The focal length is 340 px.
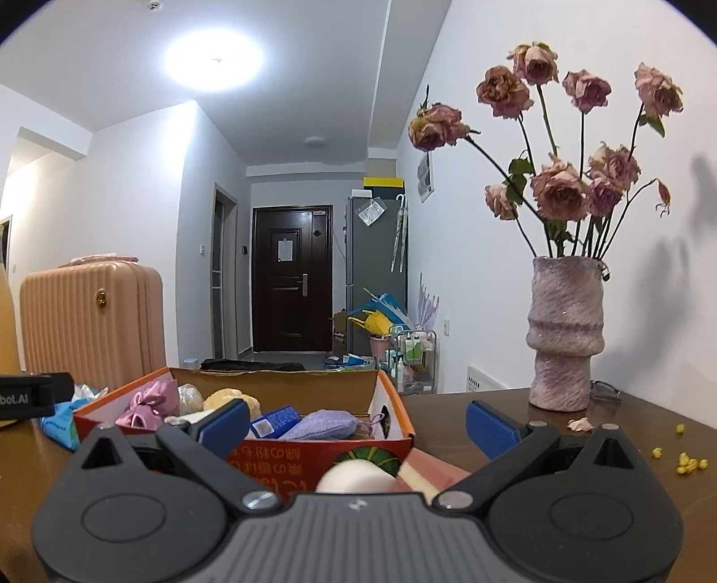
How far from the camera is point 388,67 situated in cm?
192.7

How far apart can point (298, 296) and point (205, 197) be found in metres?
2.09

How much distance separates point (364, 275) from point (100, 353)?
2.69 meters

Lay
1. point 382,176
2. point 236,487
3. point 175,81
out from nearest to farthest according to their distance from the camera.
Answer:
point 236,487 < point 175,81 < point 382,176

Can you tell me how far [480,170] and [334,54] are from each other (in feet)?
5.52

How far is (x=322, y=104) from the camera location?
2.72 metres

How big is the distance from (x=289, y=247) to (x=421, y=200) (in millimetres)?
2716

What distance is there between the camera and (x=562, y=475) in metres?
0.06

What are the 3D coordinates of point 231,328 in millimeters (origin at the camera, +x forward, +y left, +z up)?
(3899, 1565, -73)

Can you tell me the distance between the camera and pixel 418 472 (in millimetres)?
196

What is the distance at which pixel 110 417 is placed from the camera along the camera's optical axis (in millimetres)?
284

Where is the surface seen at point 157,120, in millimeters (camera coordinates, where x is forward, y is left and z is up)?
(2299, 1914, 1916)

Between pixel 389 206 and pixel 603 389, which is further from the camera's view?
pixel 389 206

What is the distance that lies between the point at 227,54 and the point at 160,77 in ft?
2.14

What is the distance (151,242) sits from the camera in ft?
7.89

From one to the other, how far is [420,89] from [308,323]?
11.255ft

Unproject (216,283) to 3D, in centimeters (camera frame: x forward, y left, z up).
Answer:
(359.7, 164.8, 44.9)

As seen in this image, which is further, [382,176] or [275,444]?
[382,176]

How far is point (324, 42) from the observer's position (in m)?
1.76

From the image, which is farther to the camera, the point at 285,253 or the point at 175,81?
the point at 285,253

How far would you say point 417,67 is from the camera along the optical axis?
1895mm

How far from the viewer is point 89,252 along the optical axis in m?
2.36

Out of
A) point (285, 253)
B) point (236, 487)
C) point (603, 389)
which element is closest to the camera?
point (236, 487)
